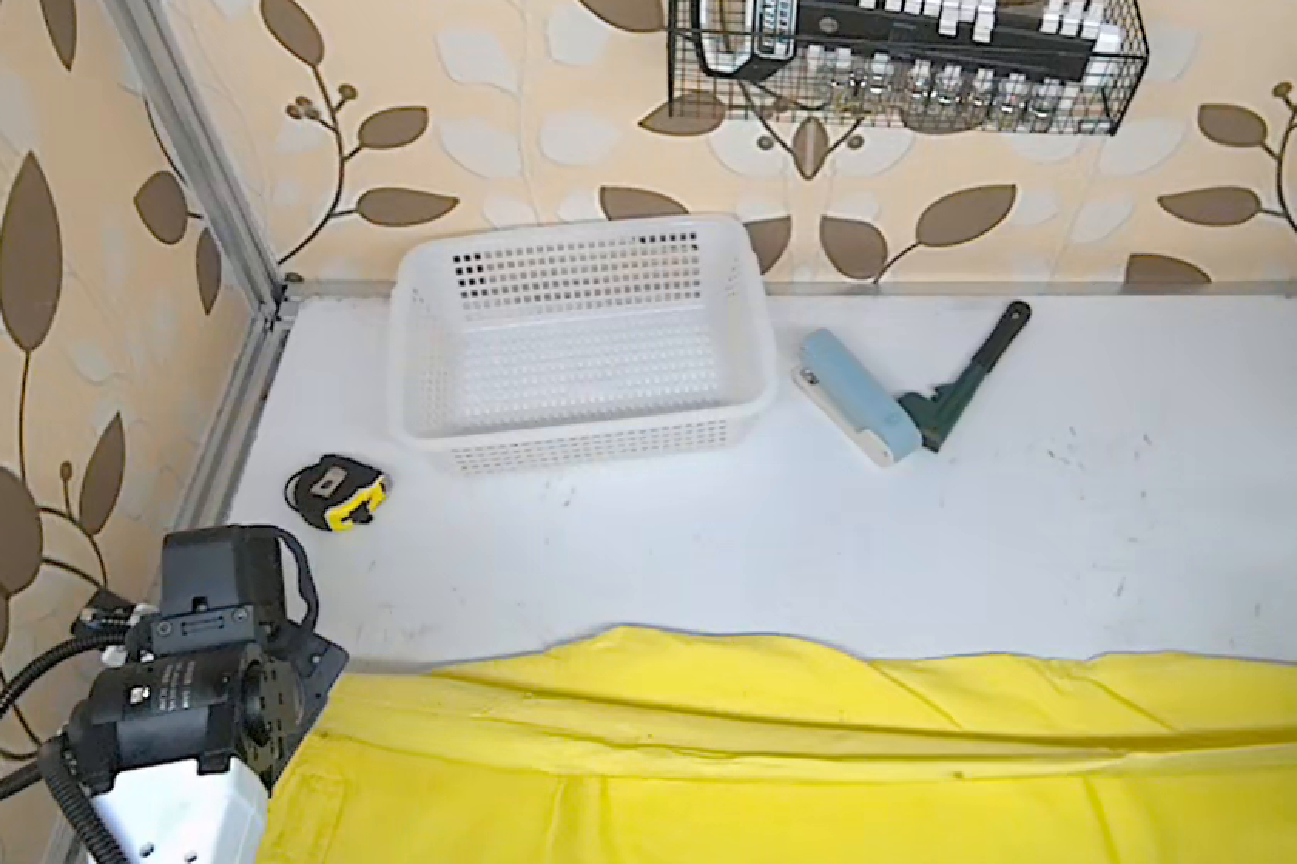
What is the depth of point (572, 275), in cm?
116.0
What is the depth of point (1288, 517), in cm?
104.9
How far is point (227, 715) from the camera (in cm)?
50.4
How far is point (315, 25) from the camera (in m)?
1.027
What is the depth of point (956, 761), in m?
0.787
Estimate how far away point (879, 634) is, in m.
0.969
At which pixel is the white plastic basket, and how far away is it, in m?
(623, 346), 1.185 m
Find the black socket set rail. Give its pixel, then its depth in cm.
(754, 2), 86.0 cm
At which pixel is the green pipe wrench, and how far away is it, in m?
(938, 409), 1.112 m
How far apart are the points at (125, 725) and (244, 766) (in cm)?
5.4
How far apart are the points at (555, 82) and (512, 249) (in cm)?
17.4
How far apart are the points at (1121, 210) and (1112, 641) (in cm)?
47.1
